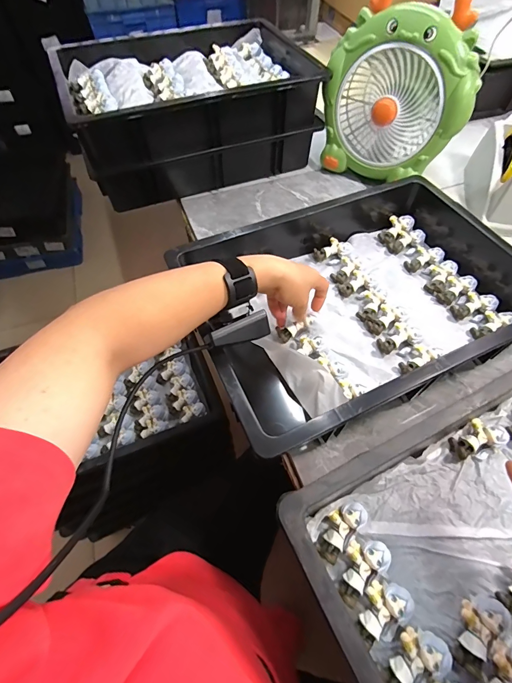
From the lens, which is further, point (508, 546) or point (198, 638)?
point (508, 546)

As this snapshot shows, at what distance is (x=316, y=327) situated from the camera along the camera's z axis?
500 mm

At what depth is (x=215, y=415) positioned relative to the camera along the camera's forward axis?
2.016 ft

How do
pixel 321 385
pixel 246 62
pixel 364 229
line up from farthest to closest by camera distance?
pixel 246 62 → pixel 364 229 → pixel 321 385

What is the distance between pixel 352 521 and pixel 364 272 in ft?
1.161

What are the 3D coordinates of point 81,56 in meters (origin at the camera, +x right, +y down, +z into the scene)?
(-0.364, -0.594, 0.723)

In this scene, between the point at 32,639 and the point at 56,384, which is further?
the point at 56,384

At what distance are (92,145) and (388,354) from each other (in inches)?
22.40

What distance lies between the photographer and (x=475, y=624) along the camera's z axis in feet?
1.016

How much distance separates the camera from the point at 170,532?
0.540 metres

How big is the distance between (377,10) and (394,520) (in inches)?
29.96

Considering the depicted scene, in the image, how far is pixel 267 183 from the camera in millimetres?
728

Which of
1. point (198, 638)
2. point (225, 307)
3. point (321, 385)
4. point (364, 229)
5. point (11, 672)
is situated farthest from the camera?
point (364, 229)

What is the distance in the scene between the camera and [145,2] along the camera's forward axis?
2.087m

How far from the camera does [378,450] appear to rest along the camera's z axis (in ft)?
1.073

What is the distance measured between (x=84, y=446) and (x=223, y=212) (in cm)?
54.1

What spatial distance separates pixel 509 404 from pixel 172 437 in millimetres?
507

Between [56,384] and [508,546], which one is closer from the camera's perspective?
[56,384]

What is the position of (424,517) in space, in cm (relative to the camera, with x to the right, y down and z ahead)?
(18.1, 19.0, 37.3)

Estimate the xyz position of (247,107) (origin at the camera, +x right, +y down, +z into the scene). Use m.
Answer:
(-0.015, -0.405, 0.599)

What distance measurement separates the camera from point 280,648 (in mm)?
391

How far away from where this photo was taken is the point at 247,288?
345 mm

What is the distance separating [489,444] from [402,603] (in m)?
0.202
